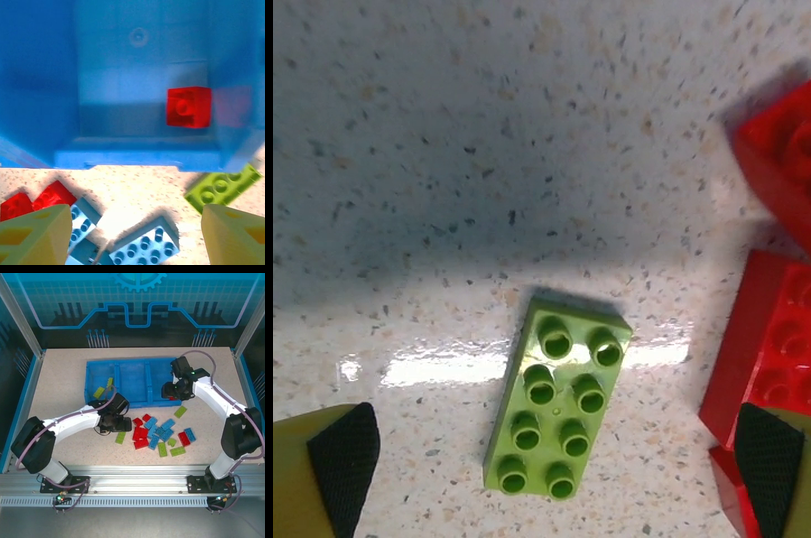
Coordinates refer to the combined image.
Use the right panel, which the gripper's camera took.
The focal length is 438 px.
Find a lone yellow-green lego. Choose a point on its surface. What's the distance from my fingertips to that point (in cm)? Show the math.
Where the fingertips would meet: pixel (556, 428), depth ~ 9.3 cm
Lone yellow-green lego: pixel (558, 404), depth ~ 13.6 cm
Forward = object depth - fingertip depth = 13.6 - 9.3 = 4.3 cm
Right of the fingertips ~ 0.1 cm
Down from the fingertips ~ 0.8 cm
Distance = sqrt(forward**2 + right**2 + down**2) = sqrt(4.3**2 + 0.1**2 + 0.8**2) = 4.4 cm
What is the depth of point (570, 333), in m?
0.13
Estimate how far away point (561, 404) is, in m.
0.14
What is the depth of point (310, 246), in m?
0.12
